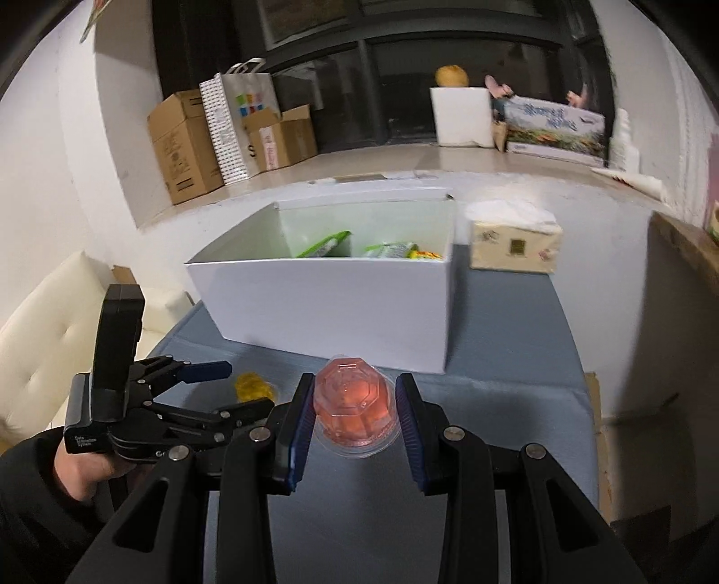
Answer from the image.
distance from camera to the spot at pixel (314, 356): 11.4 in
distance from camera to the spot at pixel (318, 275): 8.2 in
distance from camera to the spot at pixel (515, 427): 7.2 in
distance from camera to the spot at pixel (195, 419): 6.2 in
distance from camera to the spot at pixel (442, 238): 13.9 in
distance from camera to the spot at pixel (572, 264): 14.9 in
